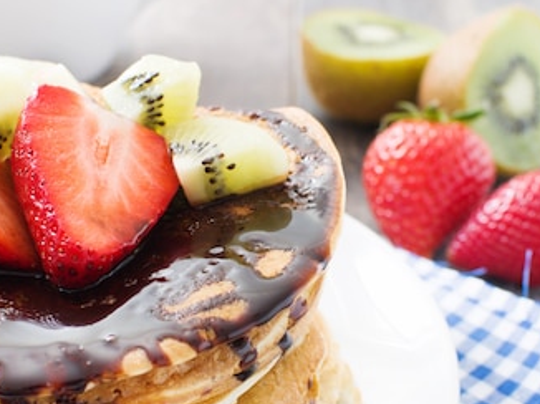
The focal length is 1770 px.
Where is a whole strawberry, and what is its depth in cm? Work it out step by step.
Position in the image: (426, 179)
Opposite edges: (395, 244), (454, 120)
Apparent size = √((454 - 395)² + (244 - 120)²) = 137 px
Physical size ≈ 3.8 cm
Distance = focal length · physical size / apparent size = 1770 · 3.8 / 137 = 49.1 cm
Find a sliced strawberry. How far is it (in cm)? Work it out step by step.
Position in the image: (86, 182)
Opposite edges: (65, 88), (106, 274)
Apparent size = √((106 - 65)² + (274 - 88)²) = 190 px
Physical size ≈ 4.0 cm
Distance = focal length · physical size / apparent size = 1770 · 4.0 / 190 = 37.3 cm
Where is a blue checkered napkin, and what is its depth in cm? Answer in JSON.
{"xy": [499, 378], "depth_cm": 44.4}
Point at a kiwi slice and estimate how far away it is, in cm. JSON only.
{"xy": [504, 85], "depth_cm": 52.8}
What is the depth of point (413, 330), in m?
0.429
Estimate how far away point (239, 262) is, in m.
0.371
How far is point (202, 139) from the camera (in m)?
0.389
